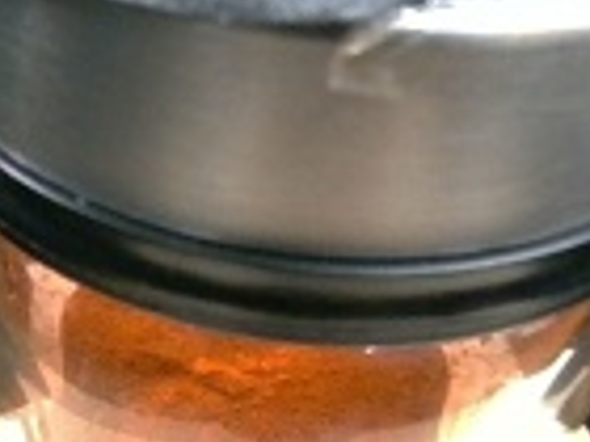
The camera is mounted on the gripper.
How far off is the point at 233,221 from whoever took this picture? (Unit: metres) 0.052
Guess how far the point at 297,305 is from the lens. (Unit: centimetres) 5.6
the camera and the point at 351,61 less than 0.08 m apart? yes
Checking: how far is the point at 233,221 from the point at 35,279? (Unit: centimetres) 1.6
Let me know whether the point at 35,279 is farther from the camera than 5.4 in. no
